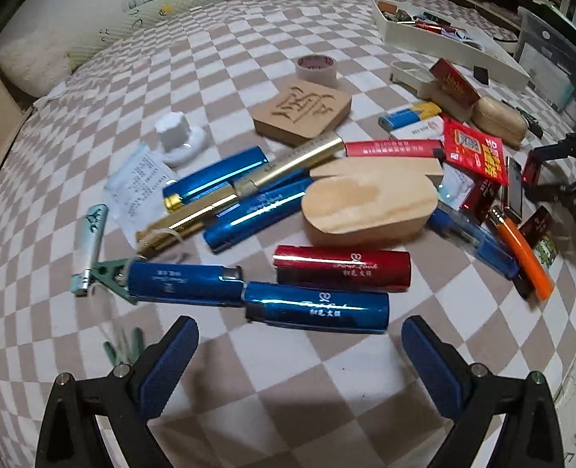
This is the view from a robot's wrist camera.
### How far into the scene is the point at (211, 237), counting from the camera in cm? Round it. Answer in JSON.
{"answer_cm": 15}

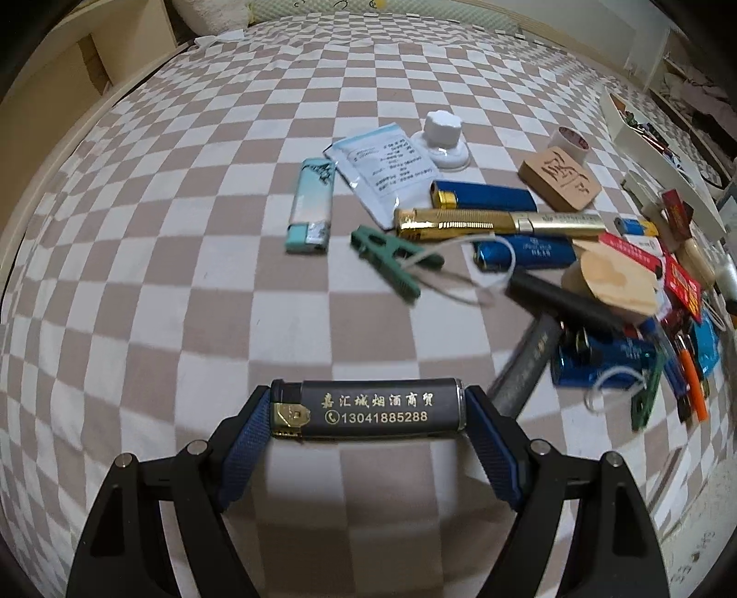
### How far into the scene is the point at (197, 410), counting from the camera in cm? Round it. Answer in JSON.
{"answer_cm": 11}

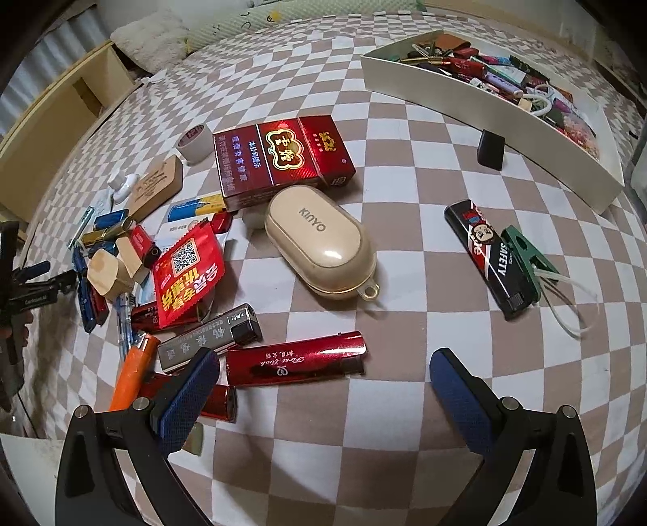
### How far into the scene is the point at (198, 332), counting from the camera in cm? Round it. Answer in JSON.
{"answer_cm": 14}

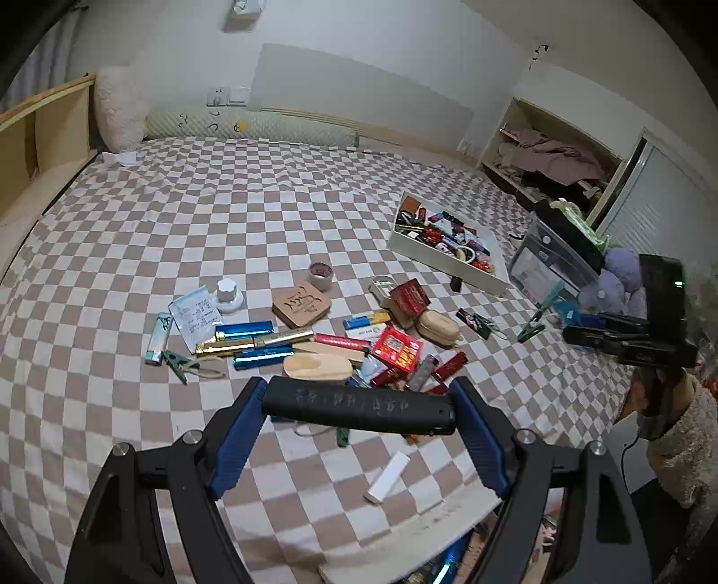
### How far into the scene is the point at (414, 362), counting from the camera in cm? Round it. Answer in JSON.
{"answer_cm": 39}

